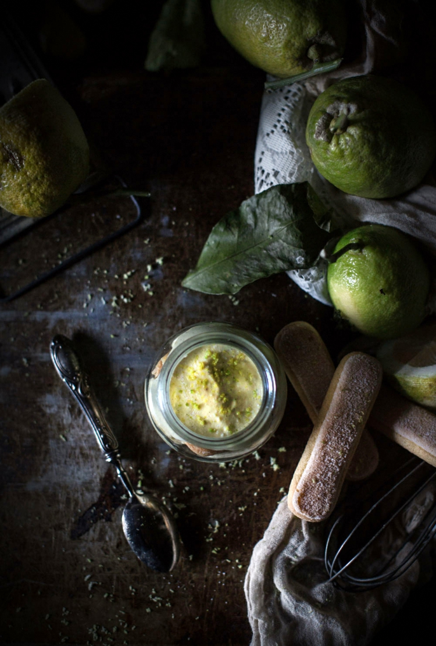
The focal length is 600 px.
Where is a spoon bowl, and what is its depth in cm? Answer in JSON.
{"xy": [151, 533], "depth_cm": 34.7}
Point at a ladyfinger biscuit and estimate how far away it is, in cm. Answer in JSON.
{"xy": [335, 437], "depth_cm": 32.1}
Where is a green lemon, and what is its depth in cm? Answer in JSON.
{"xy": [378, 281], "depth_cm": 29.7}
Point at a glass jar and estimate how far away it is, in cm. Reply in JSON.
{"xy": [215, 349], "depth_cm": 31.2}
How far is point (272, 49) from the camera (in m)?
0.303
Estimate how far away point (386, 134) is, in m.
0.285
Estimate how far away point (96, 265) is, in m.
0.362
